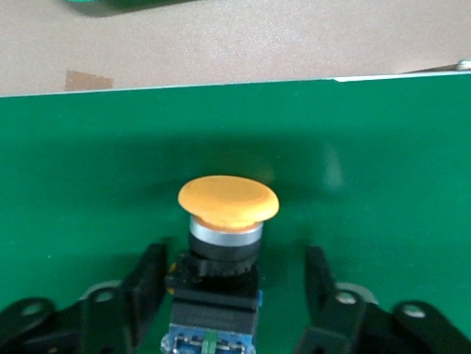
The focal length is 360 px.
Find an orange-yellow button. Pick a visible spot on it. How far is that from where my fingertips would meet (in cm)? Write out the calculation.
Where the fingertips would meet: at (238, 263), depth ≈ 16.4 cm
Orange-yellow button: at (227, 203), depth ≈ 12.8 cm
Forward = object depth - fingertip depth = 12.8 - 16.4 = -3.6 cm
Right of the fingertips ≈ -0.1 cm
Down from the fingertips ≈ -3.5 cm
Total distance = sqrt(forward^2 + right^2 + down^2) = sqrt((-3.6)^2 + (-0.1)^2 + (-3.5)^2) = 5.0 cm
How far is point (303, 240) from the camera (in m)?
0.160
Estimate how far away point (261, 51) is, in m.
0.220
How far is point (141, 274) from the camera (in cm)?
12.9
